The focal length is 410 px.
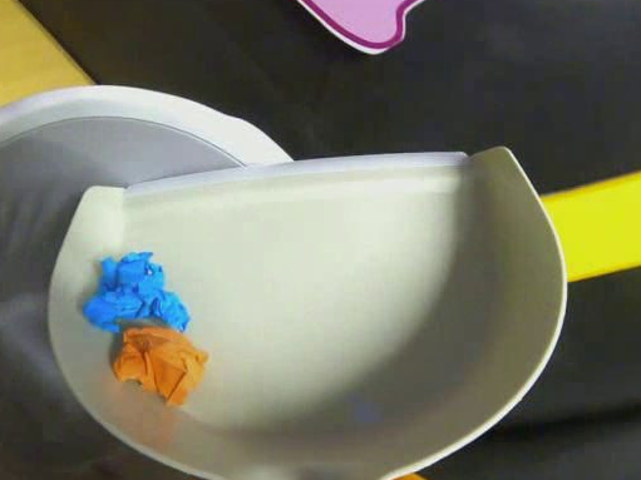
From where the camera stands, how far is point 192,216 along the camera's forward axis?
18.5 centimetres

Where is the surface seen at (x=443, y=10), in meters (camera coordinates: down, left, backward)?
(-0.186, -0.086, -0.230)

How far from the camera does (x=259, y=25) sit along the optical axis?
28.6 centimetres

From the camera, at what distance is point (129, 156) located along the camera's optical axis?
19.4 centimetres

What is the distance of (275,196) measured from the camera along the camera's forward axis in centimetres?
18.5

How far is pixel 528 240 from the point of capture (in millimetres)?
150

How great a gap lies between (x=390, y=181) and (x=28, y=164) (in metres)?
0.189

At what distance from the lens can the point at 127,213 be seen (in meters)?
0.190

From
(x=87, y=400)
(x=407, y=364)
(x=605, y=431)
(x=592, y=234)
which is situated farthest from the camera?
(x=605, y=431)

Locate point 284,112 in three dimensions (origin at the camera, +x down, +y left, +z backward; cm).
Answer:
(-12.8, 3.1, -33.6)

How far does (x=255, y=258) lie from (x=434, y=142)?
201mm

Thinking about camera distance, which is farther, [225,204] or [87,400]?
[225,204]

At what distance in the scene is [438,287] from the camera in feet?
0.540

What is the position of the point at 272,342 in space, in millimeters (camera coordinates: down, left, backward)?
(47, 19, -158)

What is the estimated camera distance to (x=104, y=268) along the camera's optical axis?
6.51 inches

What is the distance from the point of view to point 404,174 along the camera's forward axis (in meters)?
0.184

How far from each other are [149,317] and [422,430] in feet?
0.404

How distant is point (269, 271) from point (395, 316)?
5.8cm

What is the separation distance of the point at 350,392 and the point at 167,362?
0.245ft

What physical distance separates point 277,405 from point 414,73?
0.265 meters

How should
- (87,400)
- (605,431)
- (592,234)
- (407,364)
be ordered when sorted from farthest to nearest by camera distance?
1. (605,431)
2. (592,234)
3. (407,364)
4. (87,400)

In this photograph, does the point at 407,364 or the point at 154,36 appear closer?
the point at 407,364
